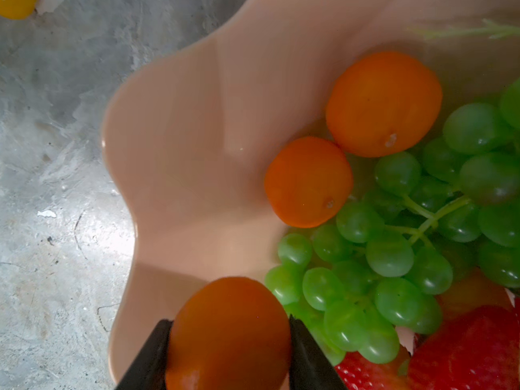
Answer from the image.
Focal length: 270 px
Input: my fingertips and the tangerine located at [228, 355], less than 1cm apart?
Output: no
